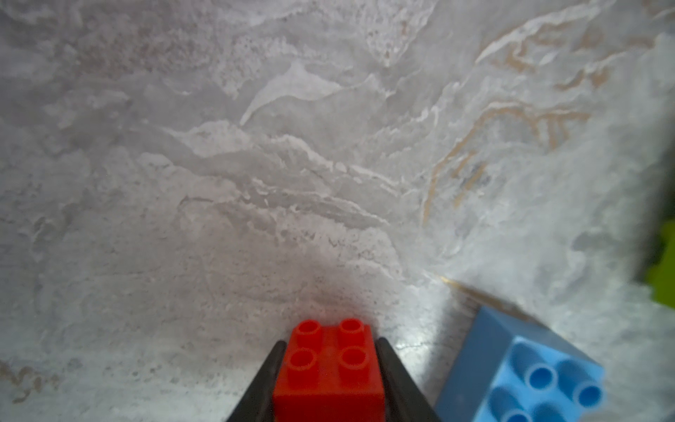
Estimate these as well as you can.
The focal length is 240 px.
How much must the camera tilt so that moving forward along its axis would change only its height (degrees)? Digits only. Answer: 7
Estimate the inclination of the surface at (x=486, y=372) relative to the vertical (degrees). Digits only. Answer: 3
